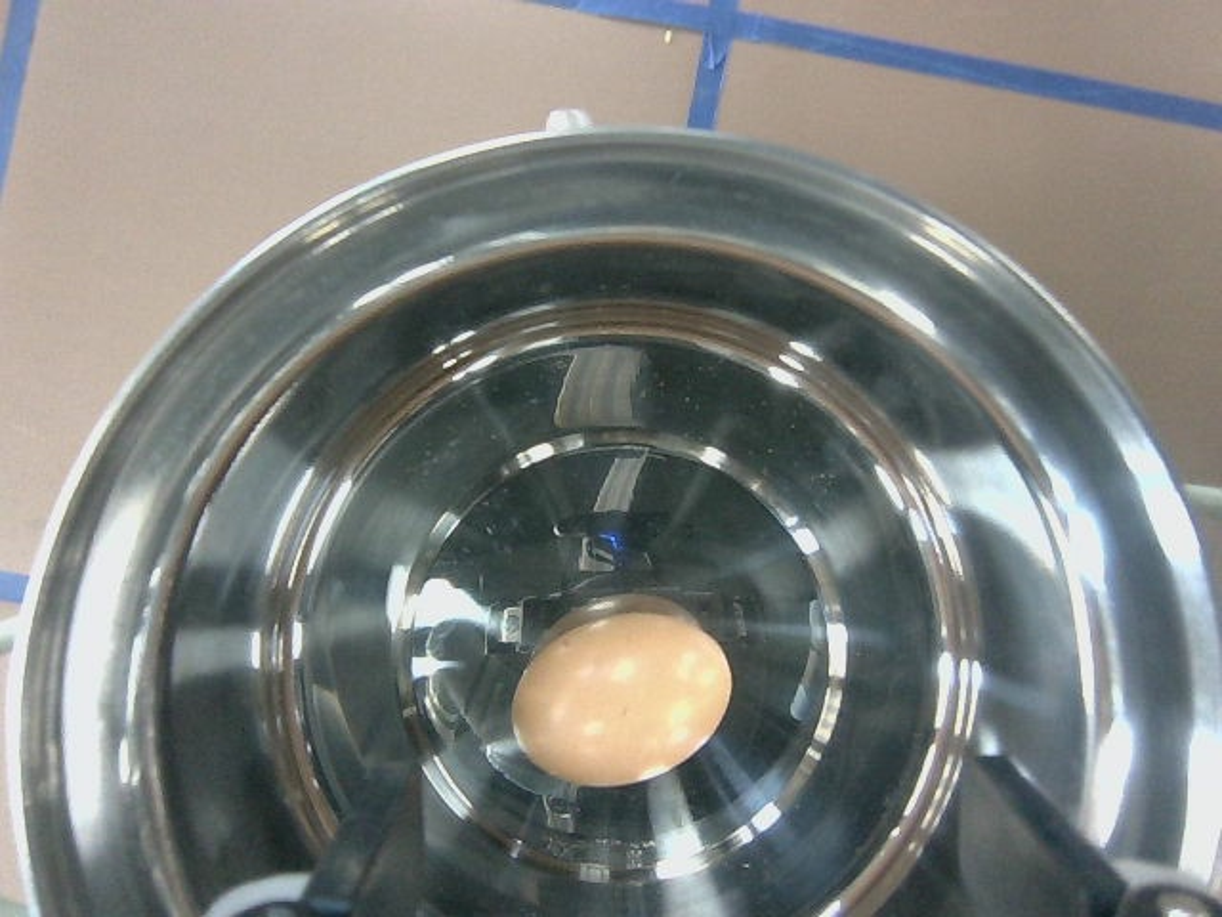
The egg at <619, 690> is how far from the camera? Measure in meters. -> 0.230 m
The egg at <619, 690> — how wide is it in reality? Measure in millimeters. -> 61 mm
